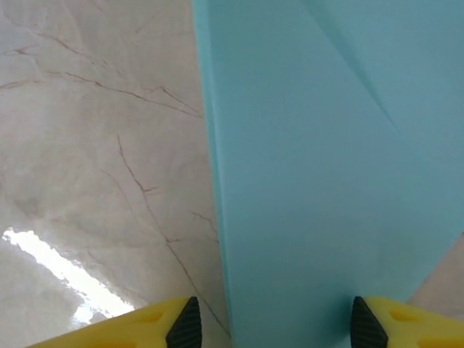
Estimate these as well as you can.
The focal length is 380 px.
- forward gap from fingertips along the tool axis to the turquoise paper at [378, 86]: 3 cm
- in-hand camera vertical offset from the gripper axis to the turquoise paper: Up by 5 cm
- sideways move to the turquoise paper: Right by 3 cm
